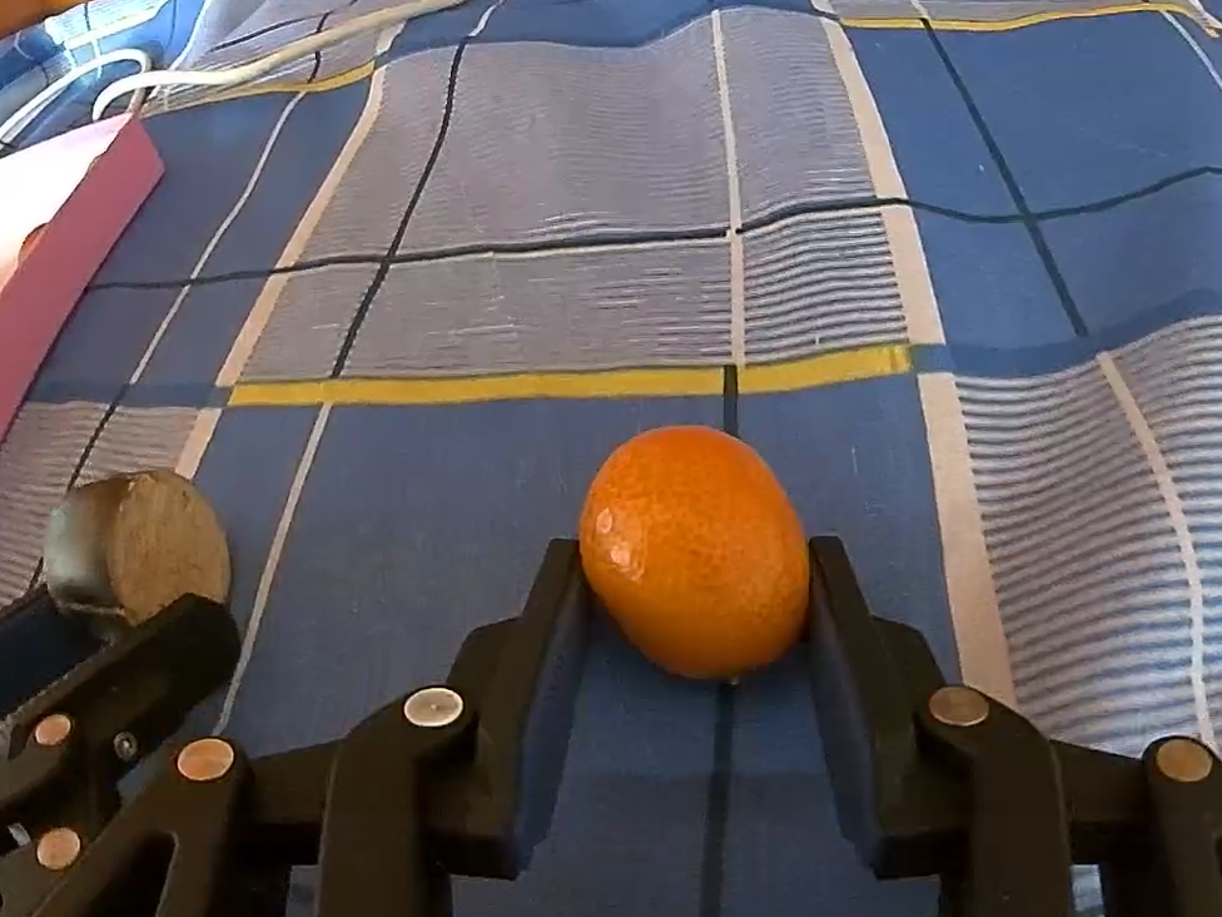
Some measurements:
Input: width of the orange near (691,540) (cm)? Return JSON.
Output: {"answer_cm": 3.0}
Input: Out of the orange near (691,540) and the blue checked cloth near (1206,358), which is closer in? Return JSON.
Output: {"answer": "orange"}
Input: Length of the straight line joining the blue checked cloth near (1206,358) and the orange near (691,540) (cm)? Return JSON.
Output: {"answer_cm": 11.3}
